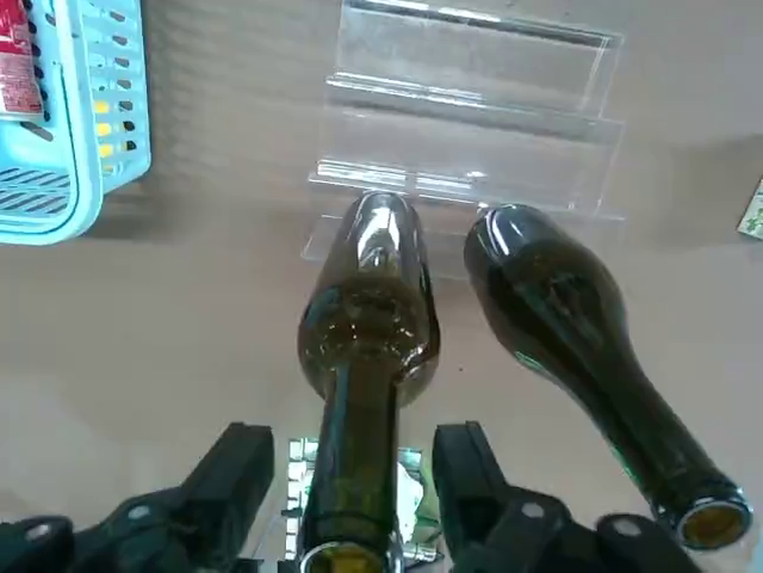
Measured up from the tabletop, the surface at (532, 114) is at 0.000m.
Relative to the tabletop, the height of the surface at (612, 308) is 0.314m.
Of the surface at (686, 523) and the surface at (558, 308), the surface at (686, 523) is higher.
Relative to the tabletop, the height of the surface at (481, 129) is 0.000m.
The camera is 0.555m above the tabletop.
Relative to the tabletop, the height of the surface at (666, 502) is 0.435m.
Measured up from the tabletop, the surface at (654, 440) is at 0.411m.
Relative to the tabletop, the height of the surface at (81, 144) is 0.178m.
